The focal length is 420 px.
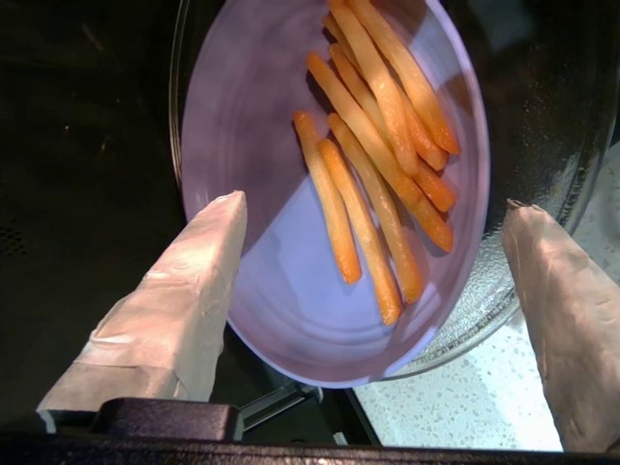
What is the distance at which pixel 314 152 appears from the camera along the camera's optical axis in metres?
0.20

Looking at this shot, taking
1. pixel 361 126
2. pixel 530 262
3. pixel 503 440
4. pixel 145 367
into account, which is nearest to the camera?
pixel 145 367

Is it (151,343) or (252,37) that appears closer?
(151,343)

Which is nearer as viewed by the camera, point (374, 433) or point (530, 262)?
point (530, 262)

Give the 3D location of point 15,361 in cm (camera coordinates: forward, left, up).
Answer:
(24.5, 16.5, -7.3)

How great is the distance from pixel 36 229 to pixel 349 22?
245 millimetres

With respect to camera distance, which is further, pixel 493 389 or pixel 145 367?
pixel 493 389

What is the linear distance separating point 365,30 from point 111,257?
23.8cm

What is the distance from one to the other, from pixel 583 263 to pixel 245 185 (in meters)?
0.19

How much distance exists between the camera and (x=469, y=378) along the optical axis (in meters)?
0.24

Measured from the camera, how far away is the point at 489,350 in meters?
0.23

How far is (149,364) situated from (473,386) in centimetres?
21.6

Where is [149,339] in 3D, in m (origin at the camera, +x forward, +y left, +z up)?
(0.078, 0.029, -0.020)

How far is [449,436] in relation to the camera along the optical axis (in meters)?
0.25

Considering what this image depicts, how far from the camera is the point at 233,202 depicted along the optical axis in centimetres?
12.1

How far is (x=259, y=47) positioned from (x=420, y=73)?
0.336 ft

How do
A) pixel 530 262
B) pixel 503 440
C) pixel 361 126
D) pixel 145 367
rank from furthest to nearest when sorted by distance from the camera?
pixel 503 440, pixel 361 126, pixel 530 262, pixel 145 367

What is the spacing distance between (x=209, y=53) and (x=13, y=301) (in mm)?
187

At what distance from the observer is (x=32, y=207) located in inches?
11.57

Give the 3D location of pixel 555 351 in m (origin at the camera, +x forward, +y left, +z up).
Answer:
(0.087, -0.054, -0.026)

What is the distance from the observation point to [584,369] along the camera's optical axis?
76mm

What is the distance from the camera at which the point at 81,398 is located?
0.07m

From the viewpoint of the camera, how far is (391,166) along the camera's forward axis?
0.16 metres
